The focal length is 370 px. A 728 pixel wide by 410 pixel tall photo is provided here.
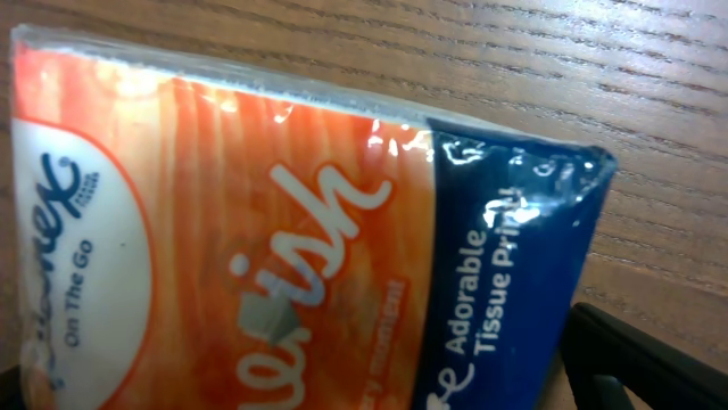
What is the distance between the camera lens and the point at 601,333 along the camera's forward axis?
0.262 ft

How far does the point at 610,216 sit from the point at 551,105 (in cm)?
3.2

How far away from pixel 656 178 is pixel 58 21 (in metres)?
0.157

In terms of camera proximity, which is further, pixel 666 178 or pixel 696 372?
pixel 666 178

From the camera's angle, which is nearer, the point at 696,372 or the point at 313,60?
the point at 696,372

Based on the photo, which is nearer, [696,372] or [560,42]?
[696,372]

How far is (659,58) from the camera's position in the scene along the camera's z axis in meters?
0.085

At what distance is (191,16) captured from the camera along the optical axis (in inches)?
3.64

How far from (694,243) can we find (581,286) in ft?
0.093

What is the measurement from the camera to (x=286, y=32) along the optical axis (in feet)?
0.299

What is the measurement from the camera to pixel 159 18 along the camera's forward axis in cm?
9.3

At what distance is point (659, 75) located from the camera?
0.086 m

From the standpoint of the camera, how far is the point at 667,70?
0.085 metres

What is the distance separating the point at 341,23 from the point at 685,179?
9.2 centimetres

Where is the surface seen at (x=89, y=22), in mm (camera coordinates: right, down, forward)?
(-70, -47, 95)

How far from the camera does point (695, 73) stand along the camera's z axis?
85 mm

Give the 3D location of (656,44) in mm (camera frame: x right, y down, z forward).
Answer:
(69, -37, 85)

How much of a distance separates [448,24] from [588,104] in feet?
0.127

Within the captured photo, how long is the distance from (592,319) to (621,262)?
0.020 metres

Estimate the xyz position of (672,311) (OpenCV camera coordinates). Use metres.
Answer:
(0.080, 0.028, 0.094)

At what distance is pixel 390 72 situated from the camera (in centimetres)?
9.1
